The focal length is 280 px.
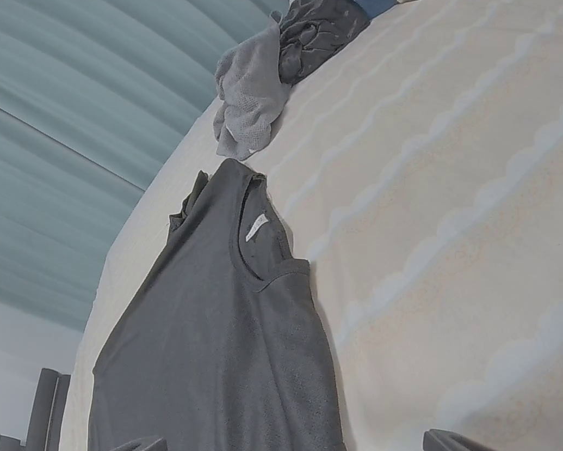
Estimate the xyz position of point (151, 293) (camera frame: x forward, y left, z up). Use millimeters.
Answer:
(475, 238, -114)

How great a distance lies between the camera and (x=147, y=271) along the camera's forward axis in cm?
58.0

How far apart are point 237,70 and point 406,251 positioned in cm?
39.7

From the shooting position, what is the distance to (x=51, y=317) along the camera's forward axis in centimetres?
204.5

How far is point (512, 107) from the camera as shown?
16.0 cm

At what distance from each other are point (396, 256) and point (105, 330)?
2.642ft

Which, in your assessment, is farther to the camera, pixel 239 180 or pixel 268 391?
pixel 239 180

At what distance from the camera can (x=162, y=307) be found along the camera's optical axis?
0.396 meters

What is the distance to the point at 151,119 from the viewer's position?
58.97 inches

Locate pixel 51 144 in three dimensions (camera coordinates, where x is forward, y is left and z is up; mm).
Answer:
(1403, 1323, 548)

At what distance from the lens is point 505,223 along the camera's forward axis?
127mm

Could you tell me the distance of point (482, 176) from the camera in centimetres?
15.2

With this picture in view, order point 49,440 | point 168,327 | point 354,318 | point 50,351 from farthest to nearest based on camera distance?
point 50,351
point 49,440
point 168,327
point 354,318

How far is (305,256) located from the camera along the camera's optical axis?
0.231 m

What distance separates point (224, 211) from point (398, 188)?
0.254 metres

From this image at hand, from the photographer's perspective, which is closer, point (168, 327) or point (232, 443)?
point (232, 443)

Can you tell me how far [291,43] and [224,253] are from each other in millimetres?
388

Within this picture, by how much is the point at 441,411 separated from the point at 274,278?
0.157 meters

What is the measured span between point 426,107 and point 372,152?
61mm

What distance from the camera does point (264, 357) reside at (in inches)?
7.93

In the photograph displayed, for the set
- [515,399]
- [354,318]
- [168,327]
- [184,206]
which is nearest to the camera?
[515,399]

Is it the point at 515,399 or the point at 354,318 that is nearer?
the point at 515,399

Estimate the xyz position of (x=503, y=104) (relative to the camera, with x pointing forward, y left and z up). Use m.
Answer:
(0.167, -0.153, 0.094)
